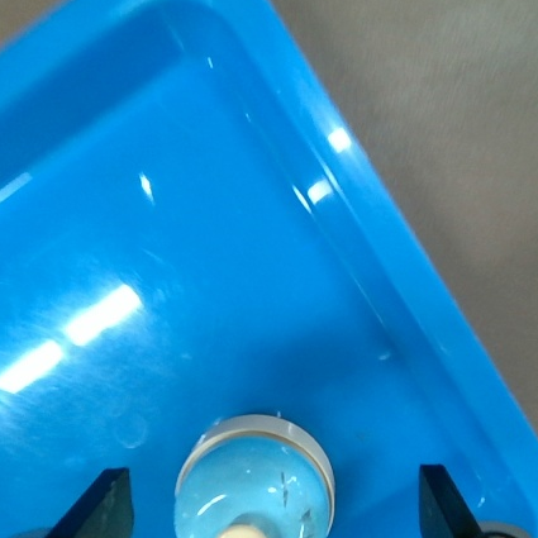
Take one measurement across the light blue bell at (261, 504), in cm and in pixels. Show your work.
Physical size ~ 5.9 cm
Edge pixels: (175, 504), (333, 504)
Apparent size = 333 - 175 = 158 px
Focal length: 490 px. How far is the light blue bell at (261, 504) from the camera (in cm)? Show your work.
Depth = focal length * physical size / apparent size = 490 * 5.9 / 158 = 18.3 cm
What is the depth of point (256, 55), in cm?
15.8
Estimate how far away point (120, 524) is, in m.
0.140
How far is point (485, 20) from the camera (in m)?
0.182
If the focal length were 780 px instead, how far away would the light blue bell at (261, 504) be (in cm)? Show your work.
Depth = focal length * physical size / apparent size = 780 * 5.9 / 158 = 29.1 cm
